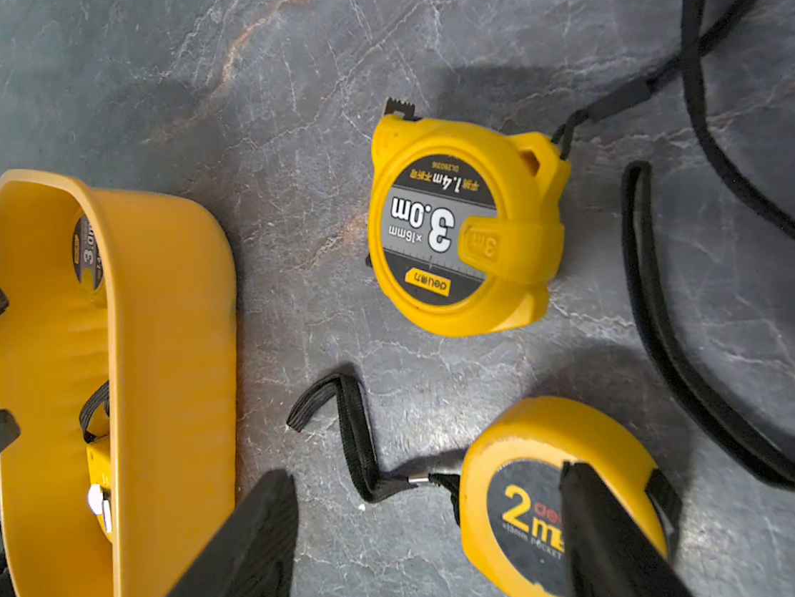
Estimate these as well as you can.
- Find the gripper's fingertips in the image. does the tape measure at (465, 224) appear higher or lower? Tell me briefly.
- In the image, the tape measure at (465, 224) appears higher than the gripper's fingertips.
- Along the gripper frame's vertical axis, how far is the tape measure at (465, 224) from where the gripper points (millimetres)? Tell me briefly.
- Moving 31 millimetres up aligns it.
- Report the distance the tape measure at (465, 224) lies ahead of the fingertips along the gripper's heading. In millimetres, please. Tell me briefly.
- About 57 millimetres.
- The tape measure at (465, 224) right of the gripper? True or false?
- True.
